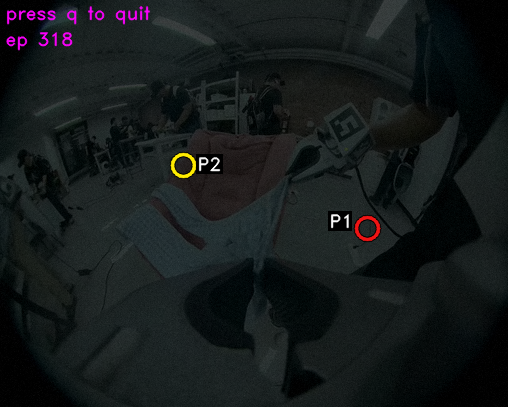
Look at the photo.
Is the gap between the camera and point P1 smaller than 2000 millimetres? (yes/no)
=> yes
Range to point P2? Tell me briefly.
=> Close to 600 millimetres.
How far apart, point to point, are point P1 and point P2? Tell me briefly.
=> Around 1932 millimetres, point to point.
